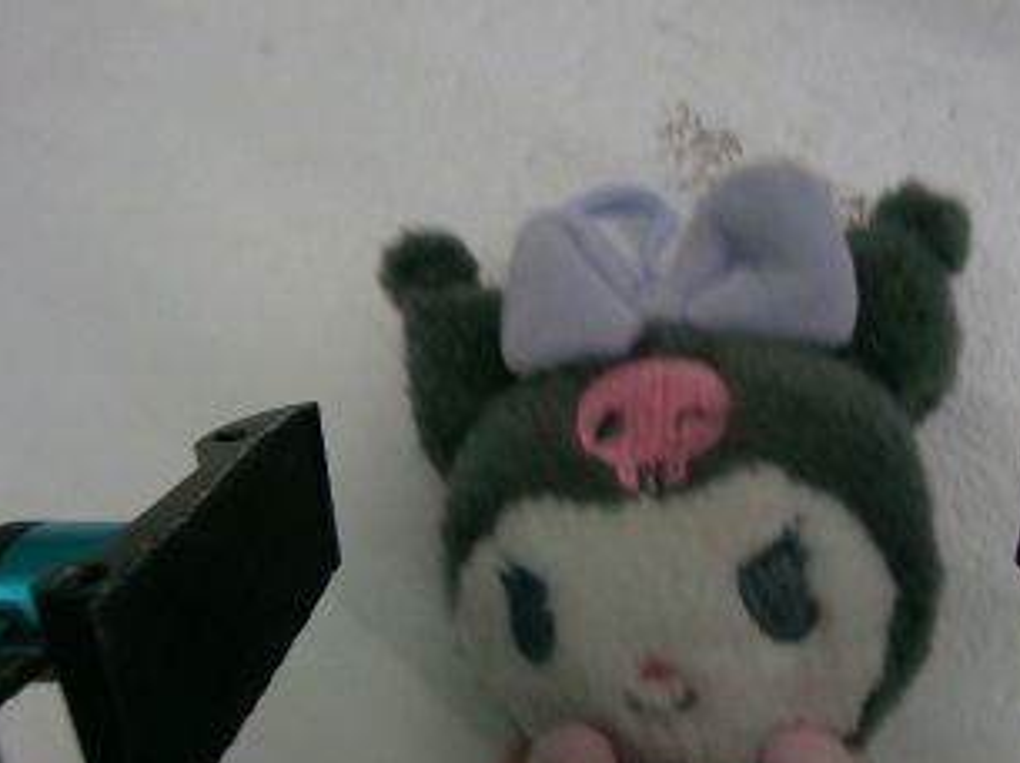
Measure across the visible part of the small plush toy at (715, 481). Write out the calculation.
Real size ≈ 5.7 cm
Opposite edges: (449, 481), (924, 481)
Apparent size = 924 - 449 = 475 px
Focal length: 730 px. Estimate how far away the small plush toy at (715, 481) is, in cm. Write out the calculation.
Depth = focal length × real size / apparent size = 730 × 5.7 / 475 = 8.8 cm
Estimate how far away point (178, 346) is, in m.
0.16
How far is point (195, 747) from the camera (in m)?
0.07
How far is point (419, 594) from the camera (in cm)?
13.4
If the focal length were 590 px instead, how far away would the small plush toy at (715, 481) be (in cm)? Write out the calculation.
Depth = focal length × real size / apparent size = 590 × 5.7 / 475 = 7.1 cm
